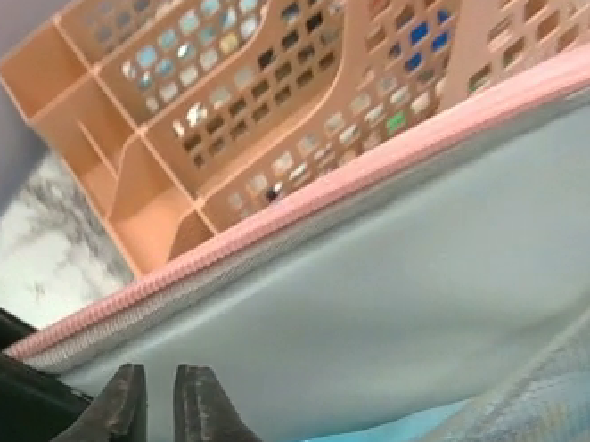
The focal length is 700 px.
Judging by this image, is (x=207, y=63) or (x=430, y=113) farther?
(x=207, y=63)

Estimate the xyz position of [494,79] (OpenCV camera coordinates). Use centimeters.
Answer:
(9.8, -7.0, 37.7)

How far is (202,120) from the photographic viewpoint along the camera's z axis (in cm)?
50.2

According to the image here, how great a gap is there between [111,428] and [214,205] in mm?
347

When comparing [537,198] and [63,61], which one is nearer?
[537,198]

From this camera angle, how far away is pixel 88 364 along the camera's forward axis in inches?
6.22

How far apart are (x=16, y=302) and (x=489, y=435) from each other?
0.43 metres

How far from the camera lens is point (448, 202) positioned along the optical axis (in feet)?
0.52

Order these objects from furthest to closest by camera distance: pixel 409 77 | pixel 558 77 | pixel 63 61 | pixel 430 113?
pixel 63 61
pixel 430 113
pixel 409 77
pixel 558 77

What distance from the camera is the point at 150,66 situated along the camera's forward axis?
54.6 cm

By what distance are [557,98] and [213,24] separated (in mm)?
445

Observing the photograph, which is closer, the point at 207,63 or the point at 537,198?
the point at 537,198

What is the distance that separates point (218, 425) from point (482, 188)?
84 mm

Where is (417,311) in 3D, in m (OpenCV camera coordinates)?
(0.030, 0.023, 0.178)

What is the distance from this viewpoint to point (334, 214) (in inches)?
5.96

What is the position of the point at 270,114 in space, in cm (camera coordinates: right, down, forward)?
(-2.0, -7.9, 54.1)

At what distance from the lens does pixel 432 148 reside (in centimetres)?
14.9

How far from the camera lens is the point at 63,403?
15.3 centimetres

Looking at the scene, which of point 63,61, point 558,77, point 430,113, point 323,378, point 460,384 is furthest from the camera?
point 63,61

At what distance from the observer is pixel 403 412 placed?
0.21 metres

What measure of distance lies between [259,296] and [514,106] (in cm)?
6.5

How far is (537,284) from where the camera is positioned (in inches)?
7.37

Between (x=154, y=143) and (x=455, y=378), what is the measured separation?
0.33 metres
